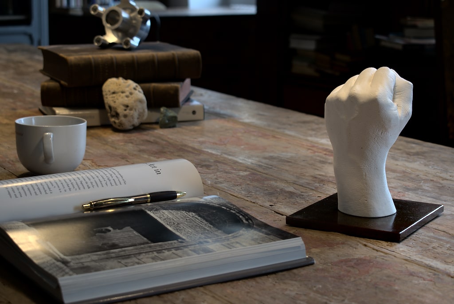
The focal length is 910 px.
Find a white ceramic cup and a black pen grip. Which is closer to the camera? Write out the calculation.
White ceramic cup: pixel (50, 143), depth ≈ 129.6 cm
Black pen grip: pixel (162, 196), depth ≈ 116.5 cm
Comparison: 116.5 < 129.6
Closer: black pen grip
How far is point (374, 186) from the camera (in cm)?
114.4
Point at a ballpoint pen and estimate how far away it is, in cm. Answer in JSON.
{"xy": [134, 200], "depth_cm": 114.6}
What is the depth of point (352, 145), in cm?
113.3
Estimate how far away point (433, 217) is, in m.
1.205
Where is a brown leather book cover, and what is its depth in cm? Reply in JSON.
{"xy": [119, 63], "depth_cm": 176.3}
